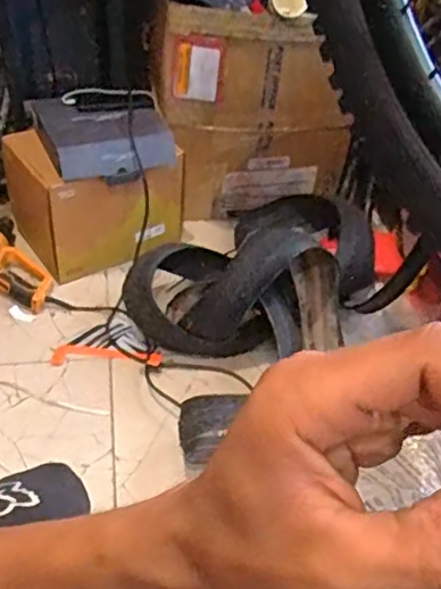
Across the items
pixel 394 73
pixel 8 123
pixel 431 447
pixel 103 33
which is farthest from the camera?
pixel 103 33

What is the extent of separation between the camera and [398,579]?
0.569 ft

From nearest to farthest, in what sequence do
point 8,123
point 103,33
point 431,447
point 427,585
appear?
1. point 427,585
2. point 431,447
3. point 8,123
4. point 103,33

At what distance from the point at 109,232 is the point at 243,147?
1.218ft

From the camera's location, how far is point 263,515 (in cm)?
19.4

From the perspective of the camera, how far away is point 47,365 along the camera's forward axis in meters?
1.242

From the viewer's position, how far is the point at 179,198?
147.1cm

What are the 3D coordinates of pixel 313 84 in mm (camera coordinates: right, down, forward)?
(198, -449, 1410)

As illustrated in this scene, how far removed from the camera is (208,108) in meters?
1.414

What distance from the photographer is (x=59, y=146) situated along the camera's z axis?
1.262 meters

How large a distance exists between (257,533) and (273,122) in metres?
1.341

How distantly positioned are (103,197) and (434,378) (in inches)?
47.70

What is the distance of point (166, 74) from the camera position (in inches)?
53.05

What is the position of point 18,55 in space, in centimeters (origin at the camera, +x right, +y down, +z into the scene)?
(-51.1, -60.5, 165.2)

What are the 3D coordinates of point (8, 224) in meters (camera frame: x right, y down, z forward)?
(-0.507, -0.166, 1.535)

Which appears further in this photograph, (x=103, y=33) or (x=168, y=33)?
(x=103, y=33)

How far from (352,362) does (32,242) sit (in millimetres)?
1484

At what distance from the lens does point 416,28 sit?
0.476 meters

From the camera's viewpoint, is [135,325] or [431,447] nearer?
[431,447]

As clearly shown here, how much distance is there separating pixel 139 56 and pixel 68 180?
0.567 metres

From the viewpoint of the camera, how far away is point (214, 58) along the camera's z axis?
1354mm

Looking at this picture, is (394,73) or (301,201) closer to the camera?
(394,73)

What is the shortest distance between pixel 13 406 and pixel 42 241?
0.520 metres
